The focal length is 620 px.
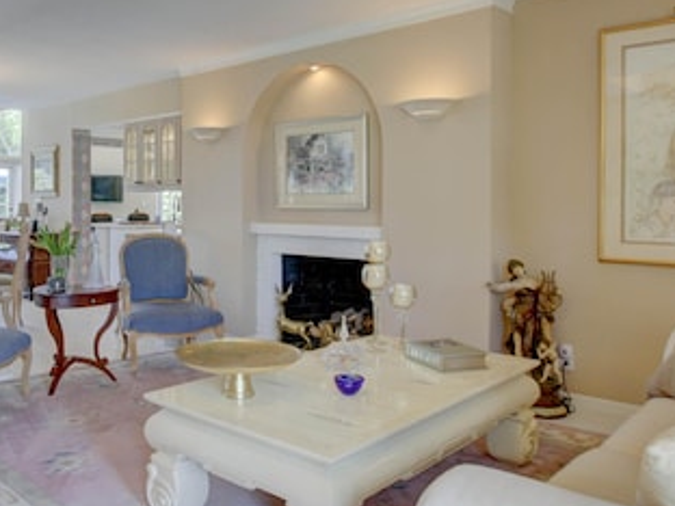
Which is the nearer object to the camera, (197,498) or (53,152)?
(197,498)

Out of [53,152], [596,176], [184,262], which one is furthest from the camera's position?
[53,152]

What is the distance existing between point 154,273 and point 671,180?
336cm

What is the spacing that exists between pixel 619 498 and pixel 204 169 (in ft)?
14.8

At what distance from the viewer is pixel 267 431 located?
2069 mm

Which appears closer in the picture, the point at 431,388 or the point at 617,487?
the point at 617,487

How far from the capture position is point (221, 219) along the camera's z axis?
554 cm

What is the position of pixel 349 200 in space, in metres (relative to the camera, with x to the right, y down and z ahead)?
(0.06, -0.43, 4.91)

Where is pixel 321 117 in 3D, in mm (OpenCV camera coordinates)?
(-160, -1126, 5092)

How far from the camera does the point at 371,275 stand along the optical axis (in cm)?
286

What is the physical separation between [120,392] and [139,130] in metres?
3.99

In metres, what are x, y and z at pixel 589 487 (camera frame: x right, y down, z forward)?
(0.68, 0.65, 1.97)

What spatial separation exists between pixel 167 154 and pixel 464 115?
12.1 ft

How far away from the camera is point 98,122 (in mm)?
7281

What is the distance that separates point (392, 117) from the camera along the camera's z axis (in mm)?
4463

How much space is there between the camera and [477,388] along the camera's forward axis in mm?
2679

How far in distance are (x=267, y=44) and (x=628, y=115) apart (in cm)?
266

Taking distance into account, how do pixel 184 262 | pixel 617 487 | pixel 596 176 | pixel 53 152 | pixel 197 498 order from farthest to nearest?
pixel 53 152, pixel 184 262, pixel 596 176, pixel 197 498, pixel 617 487

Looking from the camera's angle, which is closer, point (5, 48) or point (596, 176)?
point (596, 176)

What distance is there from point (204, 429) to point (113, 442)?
117 centimetres

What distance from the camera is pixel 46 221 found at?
27.3 ft

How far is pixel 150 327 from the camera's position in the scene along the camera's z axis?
412cm

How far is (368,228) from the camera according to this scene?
478 centimetres
